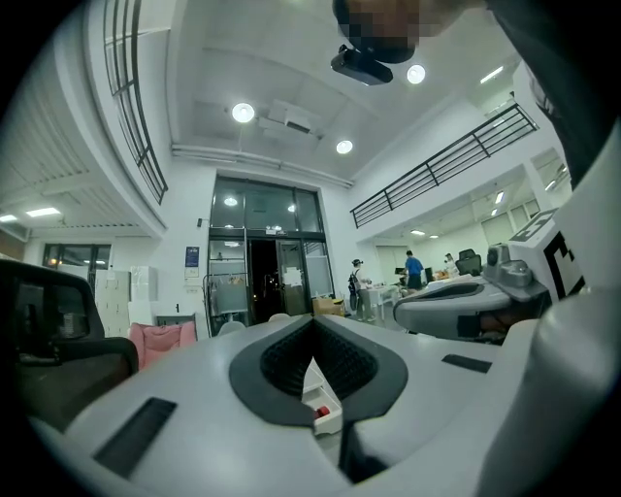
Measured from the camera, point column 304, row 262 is 4.64 metres away.
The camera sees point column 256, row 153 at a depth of 4.44 metres.
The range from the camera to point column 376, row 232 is 5.01 metres.
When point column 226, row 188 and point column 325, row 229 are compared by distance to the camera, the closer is point column 226, row 188.
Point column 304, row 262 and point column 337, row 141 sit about 4.59 metres from each other.
